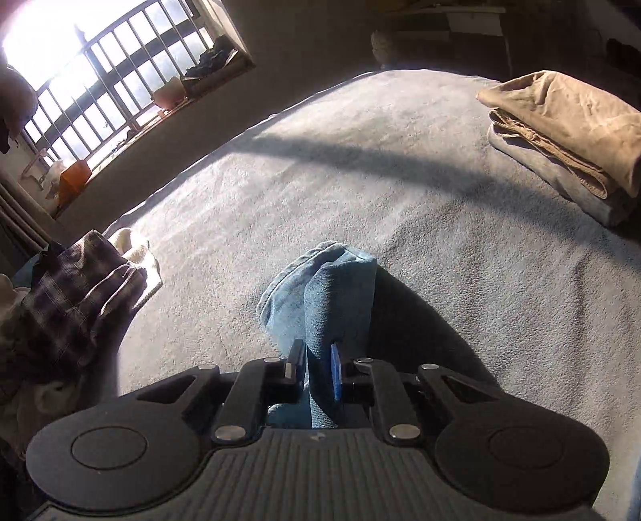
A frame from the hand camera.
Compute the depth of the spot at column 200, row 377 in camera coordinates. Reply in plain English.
The estimated depth of the spot at column 200, row 377 from the camera is 8.2 centimetres.

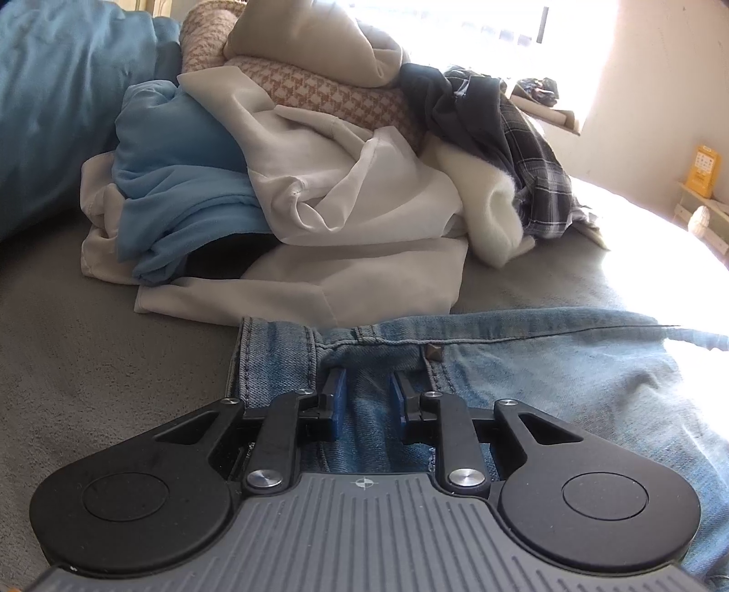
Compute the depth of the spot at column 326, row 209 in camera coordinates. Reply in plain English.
The estimated depth of the spot at column 326, row 209 from the camera is 18.2 centimetres.

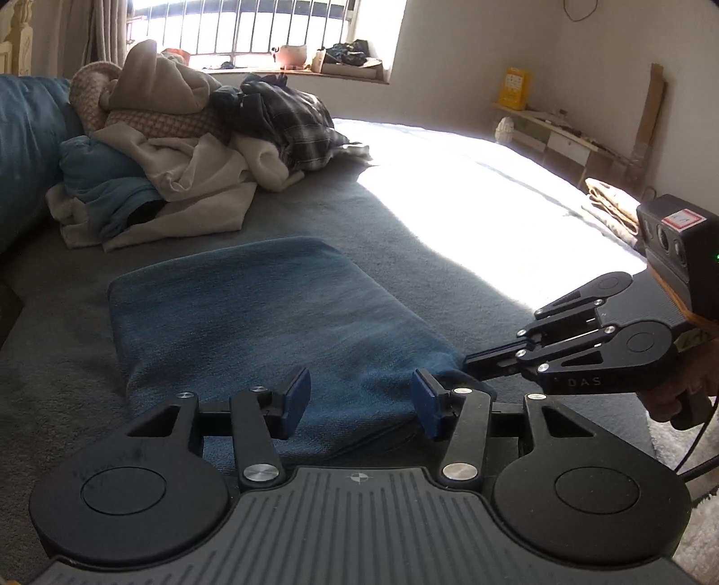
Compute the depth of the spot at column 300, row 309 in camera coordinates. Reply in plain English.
The estimated depth of the spot at column 300, row 309 from the camera is 26.2 centimetres.

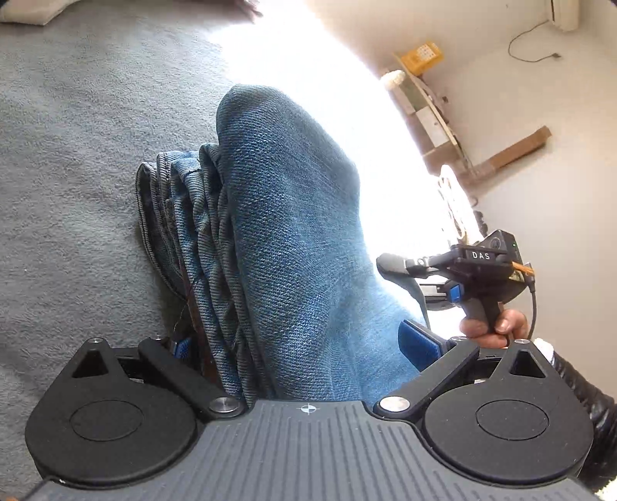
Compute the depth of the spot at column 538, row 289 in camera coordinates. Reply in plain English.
The estimated depth of the spot at column 538, row 289 from the camera is 142.8 centimetres.

